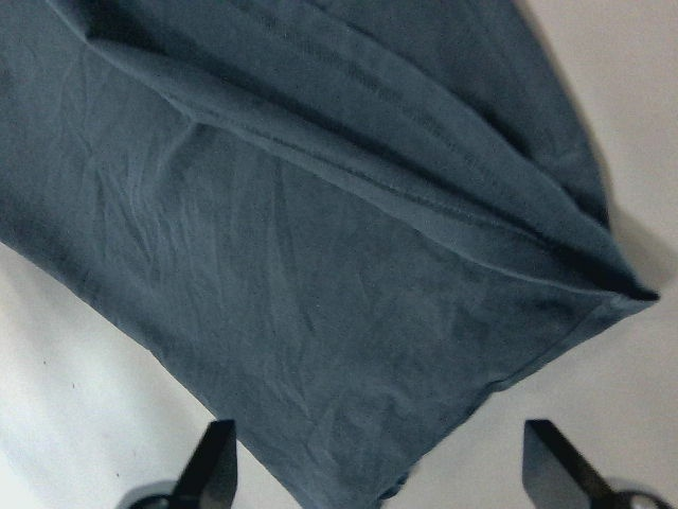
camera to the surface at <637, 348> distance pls I'd estimate 236 mm.
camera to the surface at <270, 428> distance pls I'd estimate 393 mm.
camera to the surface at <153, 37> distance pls I'd estimate 321 mm.
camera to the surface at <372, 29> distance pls I'd estimate 247 mm.
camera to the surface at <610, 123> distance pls I'd estimate 208 mm.
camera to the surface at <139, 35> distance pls I'd estimate 325 mm.
